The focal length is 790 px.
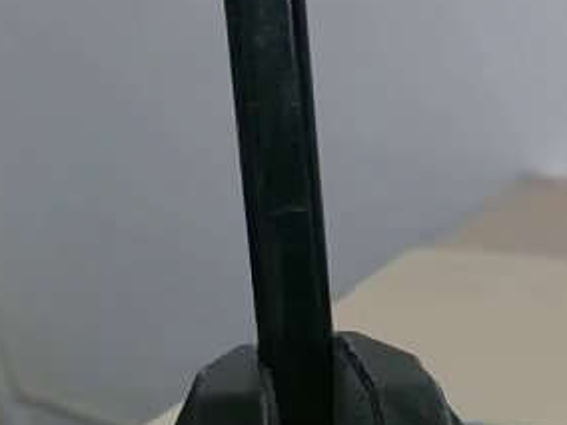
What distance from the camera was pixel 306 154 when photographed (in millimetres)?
86

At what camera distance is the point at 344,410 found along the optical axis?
0.263 ft

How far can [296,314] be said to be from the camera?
8.8 centimetres

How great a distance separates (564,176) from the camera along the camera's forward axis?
2.300 feet

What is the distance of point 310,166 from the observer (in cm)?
8.6

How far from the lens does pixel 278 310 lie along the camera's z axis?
88 mm

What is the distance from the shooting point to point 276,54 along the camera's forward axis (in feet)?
0.282

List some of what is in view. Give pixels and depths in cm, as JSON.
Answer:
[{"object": "black marker", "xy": [256, 112], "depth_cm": 8.6}]

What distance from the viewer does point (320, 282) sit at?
0.088 metres
